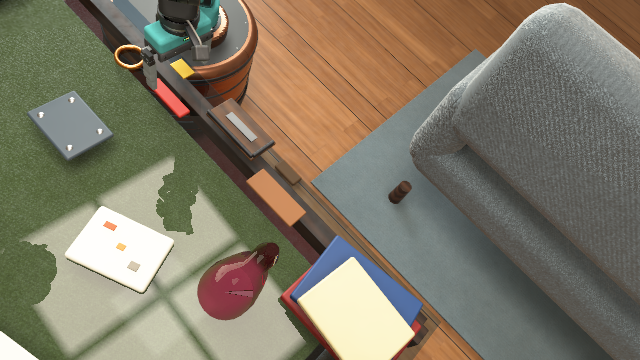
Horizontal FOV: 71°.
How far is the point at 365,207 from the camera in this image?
6.843ft

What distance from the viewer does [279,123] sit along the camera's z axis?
7.172 feet

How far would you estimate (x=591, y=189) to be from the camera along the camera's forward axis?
1.359 meters

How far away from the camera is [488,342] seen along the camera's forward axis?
1.945m

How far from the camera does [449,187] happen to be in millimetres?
1794

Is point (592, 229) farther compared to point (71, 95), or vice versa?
point (592, 229)

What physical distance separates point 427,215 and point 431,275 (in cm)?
29.7

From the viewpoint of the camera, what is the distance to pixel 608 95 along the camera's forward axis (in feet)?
3.891

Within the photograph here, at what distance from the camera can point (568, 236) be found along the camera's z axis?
152.6cm

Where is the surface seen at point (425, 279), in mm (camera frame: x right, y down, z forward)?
(472, 445, 2000)

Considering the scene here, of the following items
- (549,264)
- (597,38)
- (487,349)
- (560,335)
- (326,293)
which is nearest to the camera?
(326,293)

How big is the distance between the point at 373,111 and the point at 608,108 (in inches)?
51.12

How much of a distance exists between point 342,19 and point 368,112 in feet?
2.185

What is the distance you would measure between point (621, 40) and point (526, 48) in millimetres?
2829

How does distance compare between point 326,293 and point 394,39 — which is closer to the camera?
point 326,293

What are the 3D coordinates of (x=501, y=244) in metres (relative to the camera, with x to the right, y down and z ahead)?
(0.720, 0.256, 1.774)

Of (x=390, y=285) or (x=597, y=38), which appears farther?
(x=597, y=38)

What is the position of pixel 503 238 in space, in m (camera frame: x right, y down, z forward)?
(0.717, 0.229, 1.748)

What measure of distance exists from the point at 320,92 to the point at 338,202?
2.095ft

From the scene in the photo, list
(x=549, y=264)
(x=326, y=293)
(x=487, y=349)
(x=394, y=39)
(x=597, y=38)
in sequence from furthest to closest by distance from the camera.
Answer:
(x=394, y=39) > (x=487, y=349) > (x=549, y=264) > (x=597, y=38) > (x=326, y=293)

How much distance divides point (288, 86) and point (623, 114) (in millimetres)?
1513

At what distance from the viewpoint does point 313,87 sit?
2.350m

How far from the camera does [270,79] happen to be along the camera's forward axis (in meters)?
2.296
